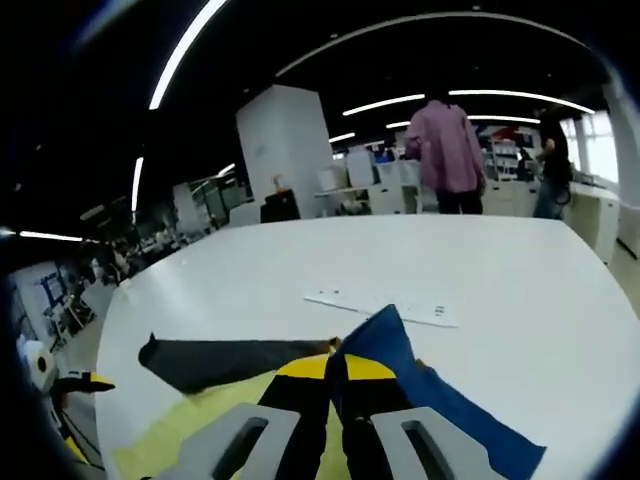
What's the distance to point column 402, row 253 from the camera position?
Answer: Roughly 51.5 cm from the viewpoint.
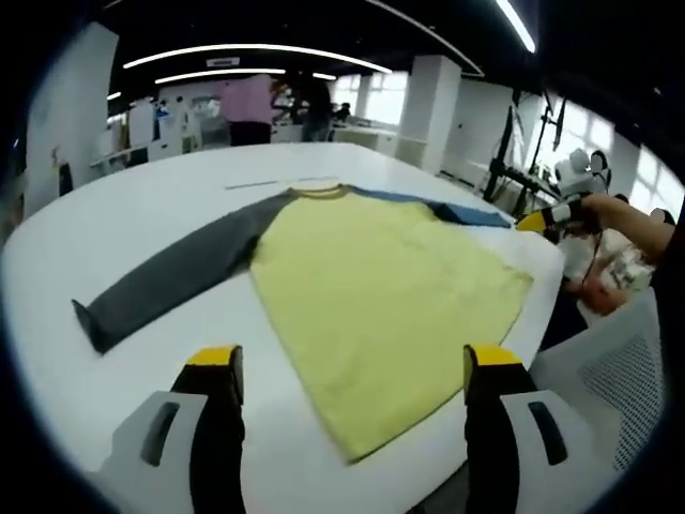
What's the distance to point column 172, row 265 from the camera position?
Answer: Roughly 21.3 cm from the viewpoint.
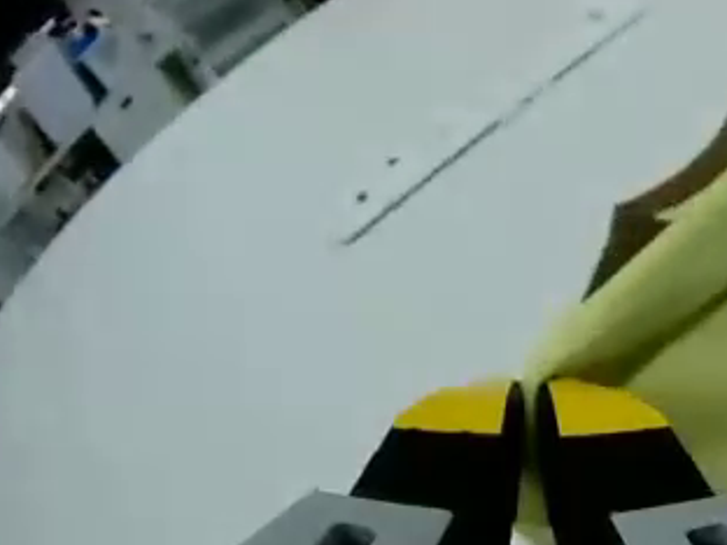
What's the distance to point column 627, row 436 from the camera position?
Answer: Roughly 8.2 cm from the viewpoint.
